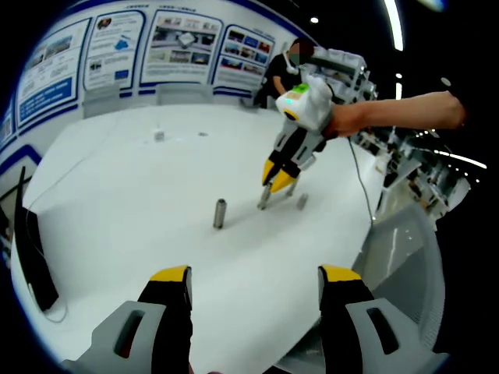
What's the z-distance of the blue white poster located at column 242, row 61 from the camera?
Its depth is about 196.2 cm.
